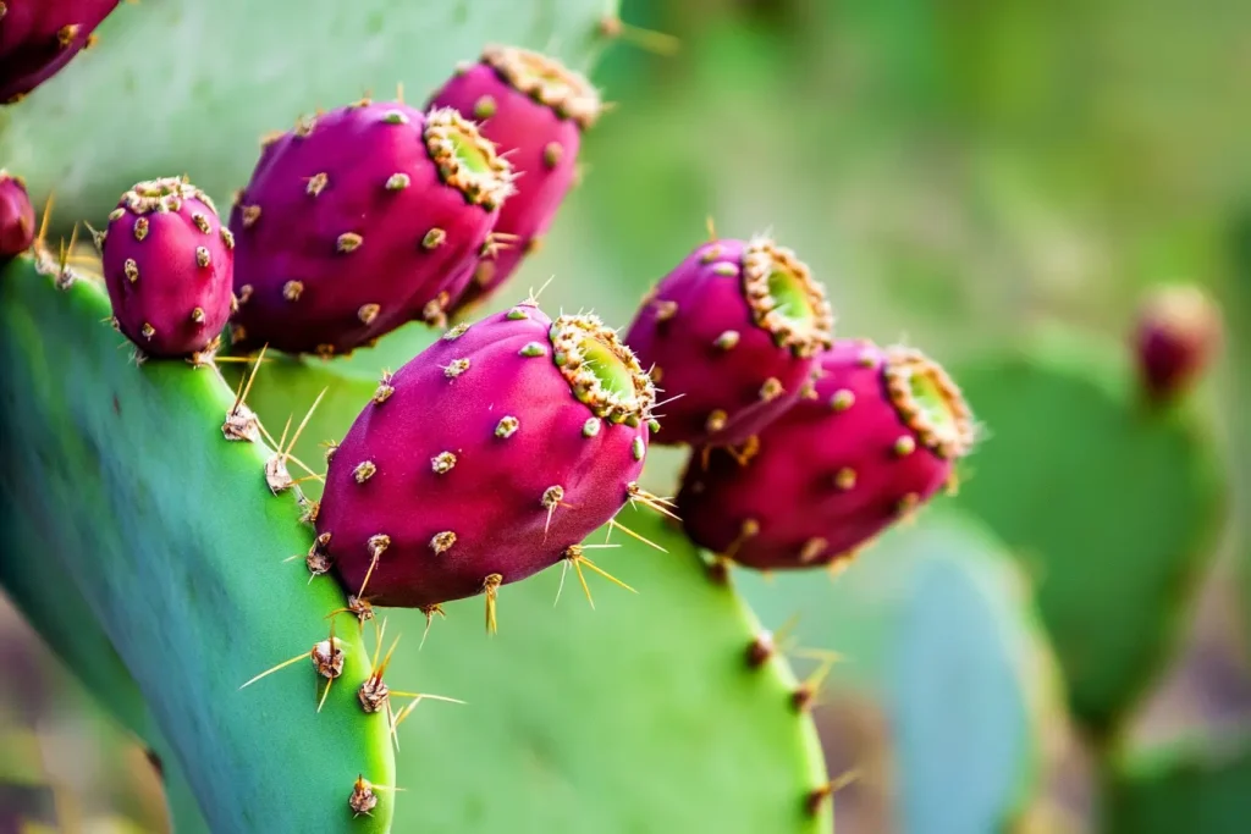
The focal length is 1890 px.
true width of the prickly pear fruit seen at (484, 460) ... 4 cm.
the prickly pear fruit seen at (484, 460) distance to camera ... 31 cm.
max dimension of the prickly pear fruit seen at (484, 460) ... 6 cm.
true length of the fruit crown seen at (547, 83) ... 3 cm.
